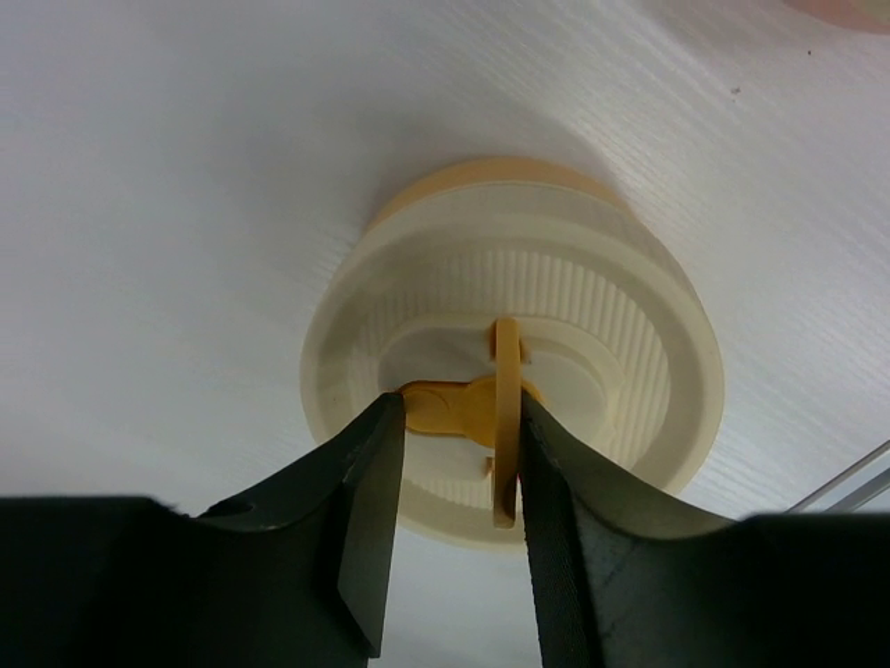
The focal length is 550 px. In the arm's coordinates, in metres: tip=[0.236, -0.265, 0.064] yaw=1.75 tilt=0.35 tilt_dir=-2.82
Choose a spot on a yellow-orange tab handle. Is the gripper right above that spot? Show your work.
Yellow-orange tab handle: at (504, 418)
Going straight down, the gripper lands at: (455, 404)
Offset right in the image ≈ 0.013 m
Offset up in the image ≈ 0.012 m (measured in the arm's xy plane; from this camera angle, the point appears below the landing spot)
Image right, in the arm's axes = (cos(yaw), sin(yaw)) = (cos(1.75), sin(1.75)) = (-0.178, 0.984)
Image up, in the arm's axes = (-sin(yaw), cos(yaw)) = (-0.984, -0.178)
Move = offset right × image right + offset up × image up = 0.013 × (-0.178, 0.984) + 0.012 × (-0.984, -0.178) = (-0.014, 0.011) m
Target = tip + move = (0.236, -0.265) + (-0.014, 0.011) = (0.222, -0.254) m
Distance to move = √((-0.014)² + 0.011²) = 0.018 m
Lined up (within 0.02 m)? 0.018 < 0.02, so yes
